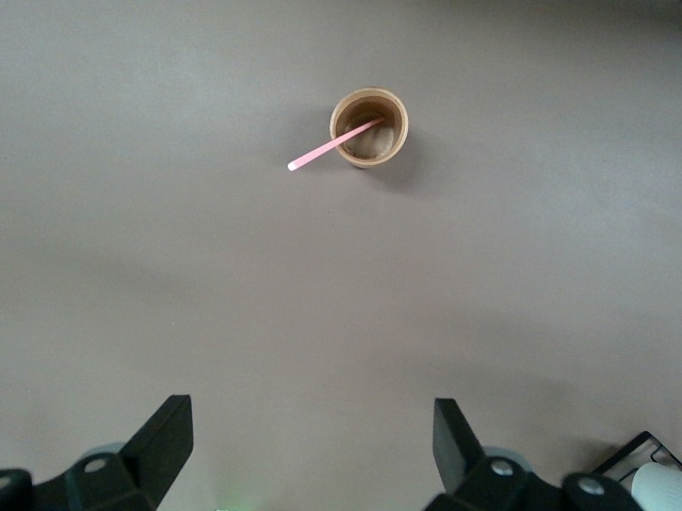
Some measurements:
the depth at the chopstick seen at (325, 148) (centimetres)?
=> 41.2 centimetres.
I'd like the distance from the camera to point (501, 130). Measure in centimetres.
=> It's about 54.4 centimetres away.
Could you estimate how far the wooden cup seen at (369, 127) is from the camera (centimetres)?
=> Roughly 49.8 centimetres from the viewpoint.
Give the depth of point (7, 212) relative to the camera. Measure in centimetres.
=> About 59.1 centimetres.
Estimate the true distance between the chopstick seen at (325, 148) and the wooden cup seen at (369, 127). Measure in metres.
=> Just about 0.110 metres.
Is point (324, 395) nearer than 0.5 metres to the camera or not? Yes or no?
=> No.
